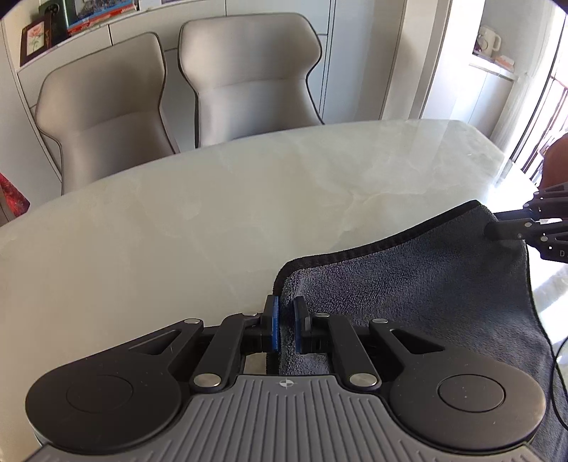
Query: Depth reading at the point at 442,278? Reply in plain English.
Result: Somewhere near 17.5 cm.
Query: How far away from the viewer does the point at 501,225 sit? Reply in plain English.
Result: Approximately 18.3 cm.
Query: distance camera the point at 476,75
Reply in plain English.
Result: Around 100.6 cm.
Query: The point at 234,260 or the point at 384,163: which one is nearer the camera? Reply in plain English.
Result: I'd say the point at 234,260.
Query: How far off is the point at 462,197 from the point at 384,163? Reply in plain English.
Result: About 11.7 cm.
Query: Distance of the point at 462,197 from the lens? Reply in plain English.
Result: 29.1 cm or so.
Query: I'd like the distance from the camera to the point at 245,334. Reply in plain English.
Result: Depth: 9.6 cm.
Query: What is the Euclidean distance between the point at 442,278 and the point at 245,334? Reply in plain English.
Result: The distance is about 15.7 cm.
